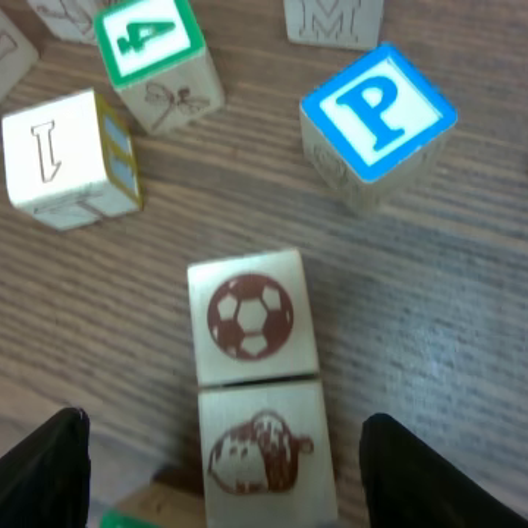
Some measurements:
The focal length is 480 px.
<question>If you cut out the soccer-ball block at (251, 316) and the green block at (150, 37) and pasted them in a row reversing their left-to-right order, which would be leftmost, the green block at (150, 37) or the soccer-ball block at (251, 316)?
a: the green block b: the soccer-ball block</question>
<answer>b</answer>
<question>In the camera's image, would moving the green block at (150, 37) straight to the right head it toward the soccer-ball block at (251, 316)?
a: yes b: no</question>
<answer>a</answer>
